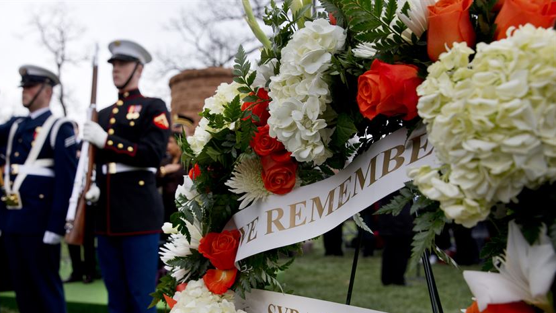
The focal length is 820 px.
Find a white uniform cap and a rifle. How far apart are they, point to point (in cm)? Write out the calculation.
White uniform cap: pixel (128, 52), depth ≈ 454.0 cm
Rifle: pixel (83, 174), depth ≈ 449.7 cm
Difference in the image plane ≈ 71.5 cm
Depth difference = 454.0 − 449.7 = 4.3 cm
Total distance = √(difference in the image plane² + depth difference²) = √(71.5² + 4.3²) = 71.6 cm
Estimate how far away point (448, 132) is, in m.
2.28
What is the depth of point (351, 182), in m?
2.67
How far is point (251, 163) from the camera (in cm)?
287.3
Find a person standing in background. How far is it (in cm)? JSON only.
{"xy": [128, 206], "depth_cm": 445.5}
